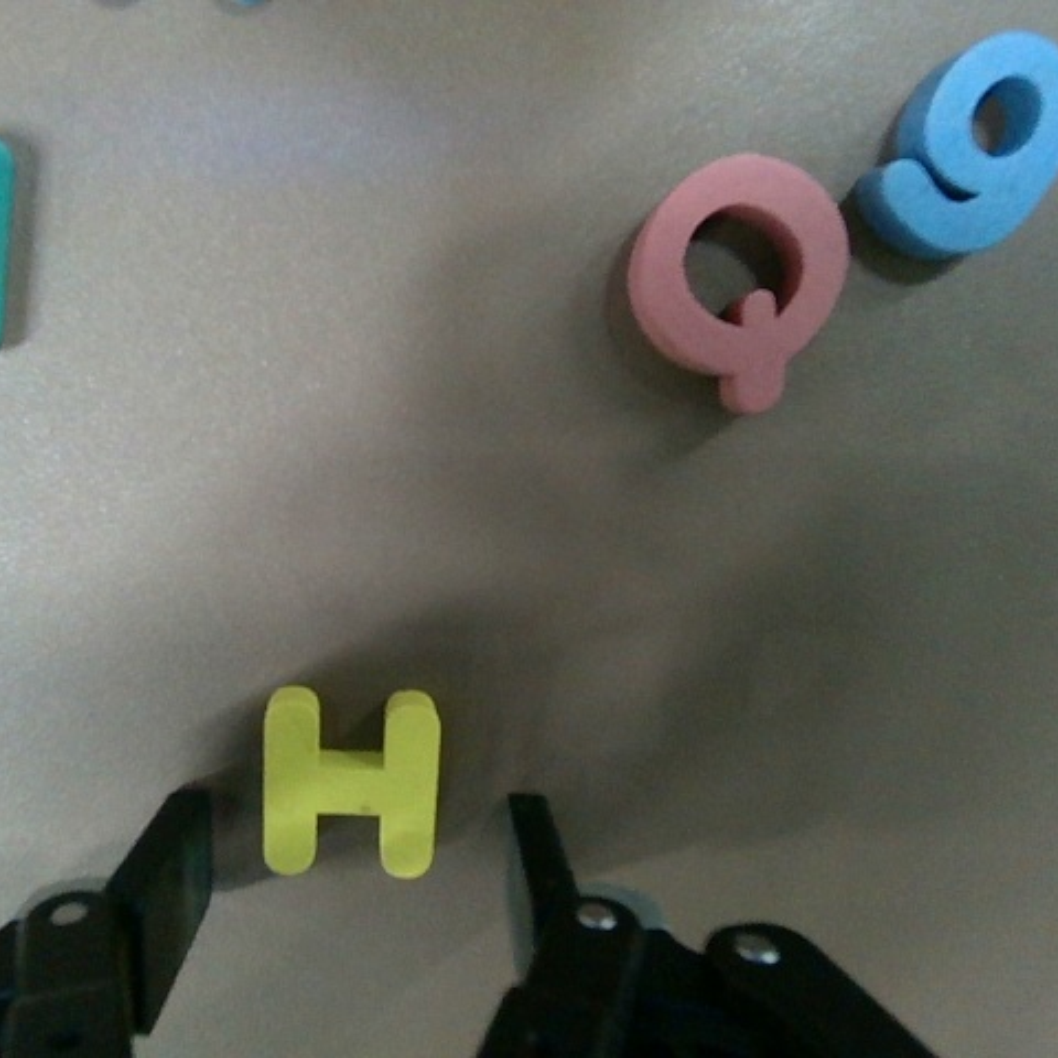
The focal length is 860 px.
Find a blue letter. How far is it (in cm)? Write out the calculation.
Pixel: (951, 197)
Endpoints: (908, 101), (1046, 193)
Size in pixels = sqrt((1046 - 908)**2 + (193 - 101)**2) = 166 px
Physical size ~ 2.5 cm
Depth = focal length * physical size / size in pixels = 860 * 2.5 / 166 = 13.0 cm
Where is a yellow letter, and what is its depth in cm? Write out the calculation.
Pixel: (309, 781)
Endpoints: (265, 779), (437, 785)
Size in pixels = sqrt((437 - 265)**2 + (785 - 779)**2) = 172 px
Physical size ~ 2.9 cm
Depth = focal length * physical size / size in pixels = 860 * 2.9 / 172 = 14.5 cm
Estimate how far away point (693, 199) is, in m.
0.127
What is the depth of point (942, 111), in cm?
12.7
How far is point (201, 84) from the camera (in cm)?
13.0
